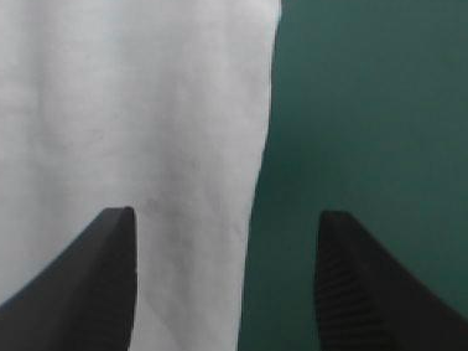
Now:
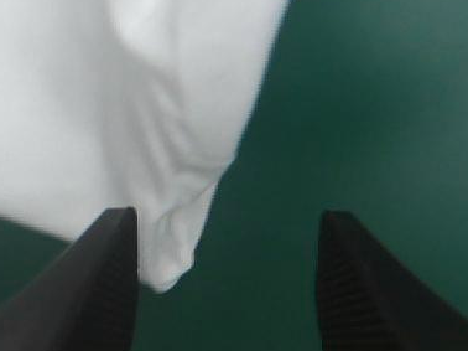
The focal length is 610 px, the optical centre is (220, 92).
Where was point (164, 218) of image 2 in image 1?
out of view
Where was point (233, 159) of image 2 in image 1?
out of view
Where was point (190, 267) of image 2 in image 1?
out of view
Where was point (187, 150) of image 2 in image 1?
out of view
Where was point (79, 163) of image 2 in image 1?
out of view
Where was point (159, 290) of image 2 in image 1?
out of view
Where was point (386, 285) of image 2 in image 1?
on the gripper
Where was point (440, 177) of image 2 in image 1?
out of view
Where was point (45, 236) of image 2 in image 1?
out of view
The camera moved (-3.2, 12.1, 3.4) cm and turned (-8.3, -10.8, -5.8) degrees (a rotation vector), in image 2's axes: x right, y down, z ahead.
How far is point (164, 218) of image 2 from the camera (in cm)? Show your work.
Same point in image 1: out of view, so can't triangulate
Depth by eye ≈ 19.6 cm
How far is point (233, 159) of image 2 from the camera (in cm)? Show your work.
Same point in image 1: out of view, so can't triangulate
Depth by eye ≈ 18.9 cm
